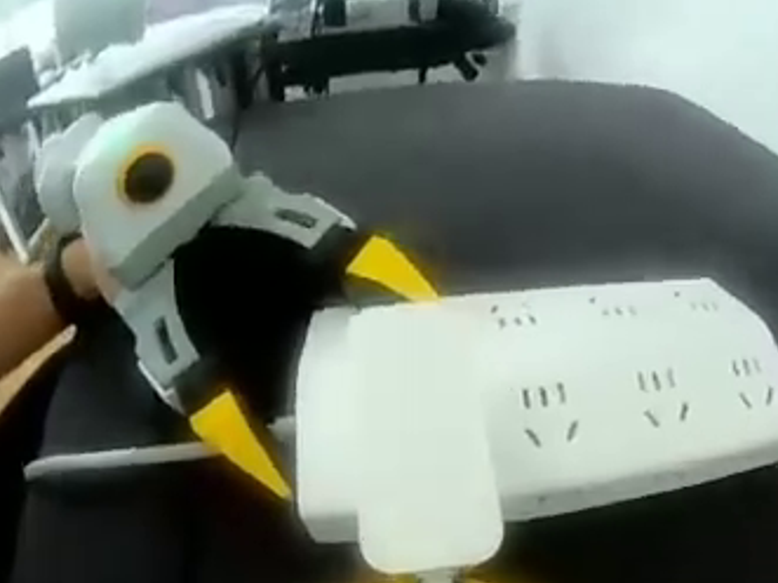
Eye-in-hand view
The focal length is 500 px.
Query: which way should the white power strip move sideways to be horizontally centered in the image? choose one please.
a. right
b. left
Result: b. left
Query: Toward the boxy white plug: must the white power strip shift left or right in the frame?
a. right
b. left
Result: b. left
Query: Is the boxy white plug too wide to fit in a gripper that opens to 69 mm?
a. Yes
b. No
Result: b. No
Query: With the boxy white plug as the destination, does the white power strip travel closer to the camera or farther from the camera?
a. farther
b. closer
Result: b. closer
